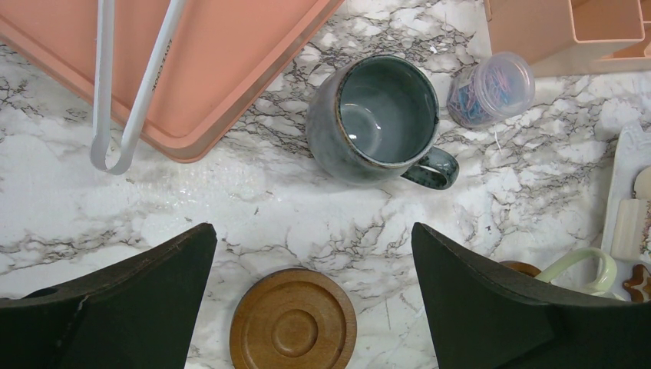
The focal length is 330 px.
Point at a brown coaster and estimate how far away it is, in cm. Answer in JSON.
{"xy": [295, 320], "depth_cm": 28.6}
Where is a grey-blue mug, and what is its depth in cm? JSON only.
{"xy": [371, 122], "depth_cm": 31.1}
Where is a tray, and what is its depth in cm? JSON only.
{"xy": [240, 38], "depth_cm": 27.4}
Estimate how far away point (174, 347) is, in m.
0.109
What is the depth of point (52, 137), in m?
0.250
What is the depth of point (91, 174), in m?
0.256
